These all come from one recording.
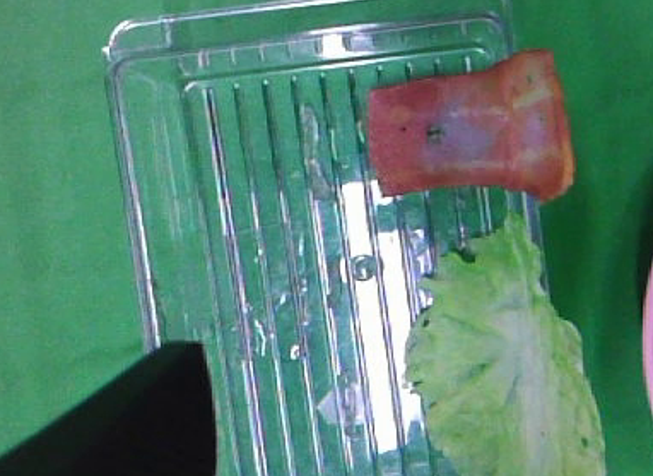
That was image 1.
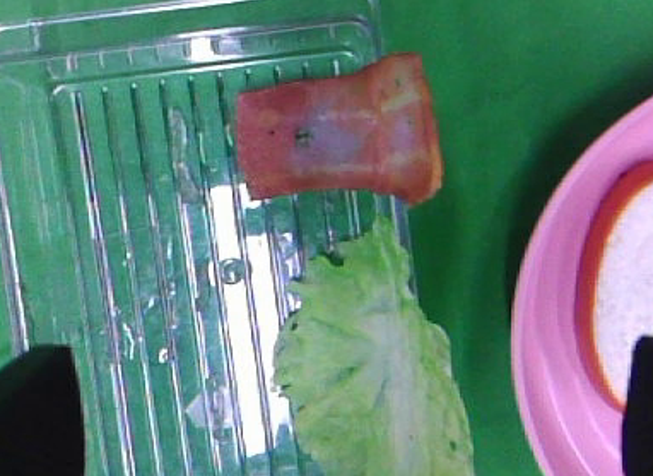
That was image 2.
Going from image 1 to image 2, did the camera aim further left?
no
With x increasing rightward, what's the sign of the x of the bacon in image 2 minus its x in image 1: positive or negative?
negative
